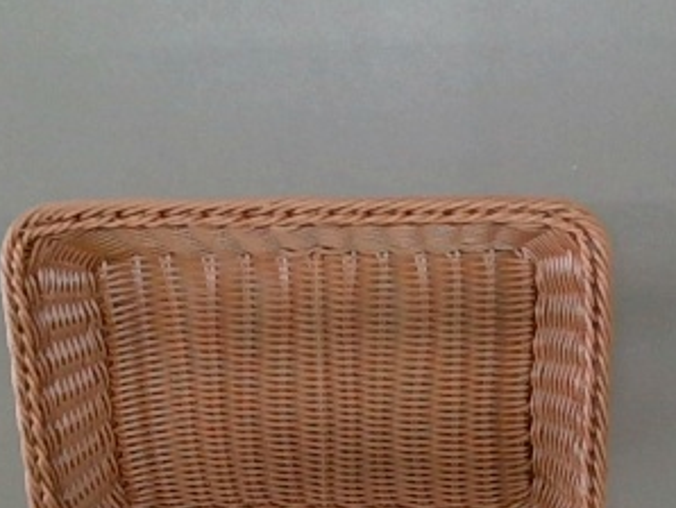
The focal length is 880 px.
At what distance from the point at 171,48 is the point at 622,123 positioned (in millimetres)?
271

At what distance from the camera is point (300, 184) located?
54.3cm

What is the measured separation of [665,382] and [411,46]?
0.855ft

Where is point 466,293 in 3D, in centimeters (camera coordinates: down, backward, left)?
(2.5, -54.2, -8.0)

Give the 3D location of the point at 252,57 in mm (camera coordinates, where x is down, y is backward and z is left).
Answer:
(-115, -535, 49)

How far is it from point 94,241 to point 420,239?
0.192 meters

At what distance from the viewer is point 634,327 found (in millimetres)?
538

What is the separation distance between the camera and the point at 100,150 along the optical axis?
549 millimetres

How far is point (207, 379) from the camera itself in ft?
1.850

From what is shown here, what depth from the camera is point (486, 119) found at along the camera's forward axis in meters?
0.529

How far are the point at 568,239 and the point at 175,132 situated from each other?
0.241m

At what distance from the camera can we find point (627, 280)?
21.05 inches

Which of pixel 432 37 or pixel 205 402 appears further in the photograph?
pixel 205 402

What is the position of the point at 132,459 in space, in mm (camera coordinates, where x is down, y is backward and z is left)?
(135, -576, 134)

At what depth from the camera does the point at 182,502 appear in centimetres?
57.7

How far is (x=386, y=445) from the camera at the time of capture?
1.836 feet

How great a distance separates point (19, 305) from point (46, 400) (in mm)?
60

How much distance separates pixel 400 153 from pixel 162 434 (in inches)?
9.31

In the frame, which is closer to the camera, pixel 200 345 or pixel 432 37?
pixel 432 37

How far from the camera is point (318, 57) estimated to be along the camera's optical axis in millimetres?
532
